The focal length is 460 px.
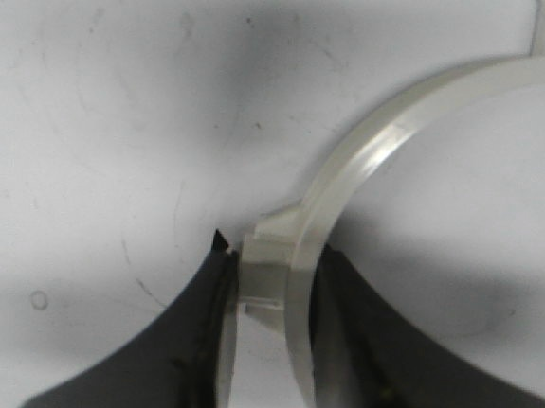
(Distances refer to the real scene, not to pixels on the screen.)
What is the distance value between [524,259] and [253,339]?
7.7 centimetres

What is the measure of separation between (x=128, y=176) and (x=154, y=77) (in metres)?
0.027

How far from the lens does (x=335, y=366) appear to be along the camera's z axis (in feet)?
0.303

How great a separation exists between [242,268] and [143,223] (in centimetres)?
2.9

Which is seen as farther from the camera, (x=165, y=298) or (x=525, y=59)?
(x=165, y=298)

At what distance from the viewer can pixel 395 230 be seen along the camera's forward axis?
0.126 m

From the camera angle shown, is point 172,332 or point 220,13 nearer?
point 172,332

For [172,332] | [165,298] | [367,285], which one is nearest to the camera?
[172,332]

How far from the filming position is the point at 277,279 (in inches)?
4.80

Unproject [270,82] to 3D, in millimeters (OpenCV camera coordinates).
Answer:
(0, -31, 116)

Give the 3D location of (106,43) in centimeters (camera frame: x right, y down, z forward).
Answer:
(-4.1, -4.0, 11.3)

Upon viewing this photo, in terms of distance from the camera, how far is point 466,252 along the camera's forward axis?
0.419ft

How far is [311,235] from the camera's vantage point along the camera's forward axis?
0.115 m

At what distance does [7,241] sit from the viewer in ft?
0.407

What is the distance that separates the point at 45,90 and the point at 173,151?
1.36 inches

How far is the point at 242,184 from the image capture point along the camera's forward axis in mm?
122

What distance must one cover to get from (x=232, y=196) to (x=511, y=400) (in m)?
0.078

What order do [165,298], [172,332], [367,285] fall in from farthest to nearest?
[165,298] > [367,285] > [172,332]

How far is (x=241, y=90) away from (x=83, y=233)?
0.056 meters

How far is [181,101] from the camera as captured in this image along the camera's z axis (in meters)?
0.117

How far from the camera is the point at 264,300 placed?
0.404ft

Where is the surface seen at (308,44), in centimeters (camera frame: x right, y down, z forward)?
(0.9, -4.0, 11.4)

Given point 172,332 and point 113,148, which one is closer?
point 172,332
